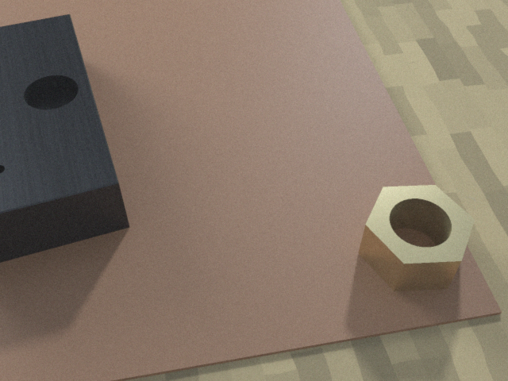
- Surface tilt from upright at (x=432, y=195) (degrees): 90°
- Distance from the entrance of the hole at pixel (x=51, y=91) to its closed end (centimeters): 0.8 centimetres
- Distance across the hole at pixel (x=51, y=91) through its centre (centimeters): 2.4 centimetres
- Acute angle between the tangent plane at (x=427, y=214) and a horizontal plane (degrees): 90°
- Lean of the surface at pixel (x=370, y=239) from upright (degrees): 0°
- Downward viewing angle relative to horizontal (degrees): 49°
